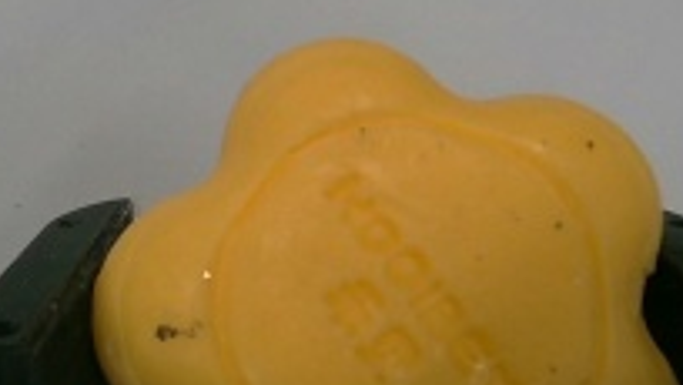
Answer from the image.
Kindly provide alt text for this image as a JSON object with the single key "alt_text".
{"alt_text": "A yellow-orange, lobed object with embossed lettering between two dark gripper fingers, against a plain grey background."}
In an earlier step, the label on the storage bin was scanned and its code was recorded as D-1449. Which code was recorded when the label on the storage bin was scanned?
D-1449
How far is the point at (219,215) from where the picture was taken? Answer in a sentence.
From where the picture was taken, the point at (219,215) is about 2.8 inches away.
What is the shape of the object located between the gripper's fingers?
It has a flower-like shape with rounded lobes.
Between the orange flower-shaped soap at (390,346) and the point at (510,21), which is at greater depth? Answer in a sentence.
Comparing the point at (510,21) and the orange flower-shaped soap at (390,346), the more distant object is the point at (510,21).
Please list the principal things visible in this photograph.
A yellow-orange object, dark gripper fingers, grey surface
